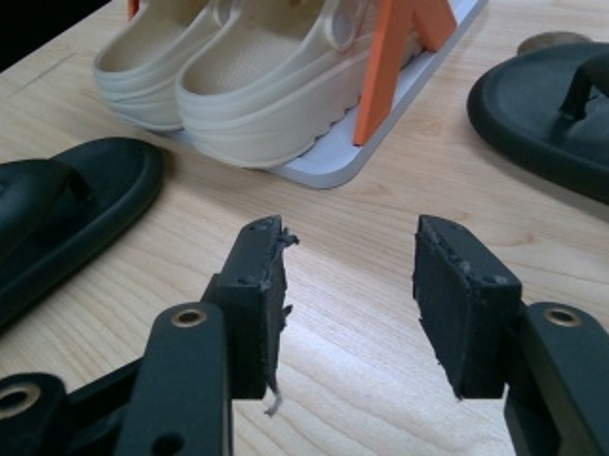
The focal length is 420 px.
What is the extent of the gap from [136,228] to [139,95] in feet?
0.295

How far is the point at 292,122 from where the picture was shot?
0.240 meters

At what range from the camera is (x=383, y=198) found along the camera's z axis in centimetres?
23.8

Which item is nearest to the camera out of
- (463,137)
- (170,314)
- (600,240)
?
(170,314)

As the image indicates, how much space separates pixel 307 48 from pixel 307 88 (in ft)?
0.071

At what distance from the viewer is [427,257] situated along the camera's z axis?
94 mm

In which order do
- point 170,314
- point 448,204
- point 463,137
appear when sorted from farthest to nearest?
point 463,137
point 448,204
point 170,314

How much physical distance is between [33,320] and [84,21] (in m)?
0.450

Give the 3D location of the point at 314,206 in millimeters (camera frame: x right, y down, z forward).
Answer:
(7, -13, 247)

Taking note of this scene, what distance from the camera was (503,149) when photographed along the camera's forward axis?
224mm

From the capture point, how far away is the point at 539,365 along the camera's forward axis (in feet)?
0.203

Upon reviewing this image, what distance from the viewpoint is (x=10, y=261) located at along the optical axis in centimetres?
24.9

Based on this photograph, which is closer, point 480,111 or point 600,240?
point 600,240

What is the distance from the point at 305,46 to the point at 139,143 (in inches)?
5.60

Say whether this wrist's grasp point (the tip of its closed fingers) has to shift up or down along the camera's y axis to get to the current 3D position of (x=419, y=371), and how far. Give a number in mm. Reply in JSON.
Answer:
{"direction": "down", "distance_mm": 55}

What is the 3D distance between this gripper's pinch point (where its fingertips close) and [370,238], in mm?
114

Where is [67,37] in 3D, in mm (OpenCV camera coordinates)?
(-293, -237, 517)

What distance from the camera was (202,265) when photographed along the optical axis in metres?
0.241

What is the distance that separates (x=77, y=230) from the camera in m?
0.256

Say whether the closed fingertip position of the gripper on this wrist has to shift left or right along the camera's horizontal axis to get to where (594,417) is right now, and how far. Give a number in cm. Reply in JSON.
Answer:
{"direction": "right", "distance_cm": 2.3}

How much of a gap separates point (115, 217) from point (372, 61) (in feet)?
0.598

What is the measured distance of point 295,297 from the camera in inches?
8.35

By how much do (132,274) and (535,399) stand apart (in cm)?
23.1

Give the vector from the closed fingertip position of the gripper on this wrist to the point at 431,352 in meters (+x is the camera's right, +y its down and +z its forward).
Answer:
(0.043, 0.048, 0.067)

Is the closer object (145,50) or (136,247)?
(136,247)

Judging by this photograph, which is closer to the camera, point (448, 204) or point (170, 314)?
point (170, 314)

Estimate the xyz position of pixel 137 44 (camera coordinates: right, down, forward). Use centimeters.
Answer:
(-12.6, -13.9, 31.6)
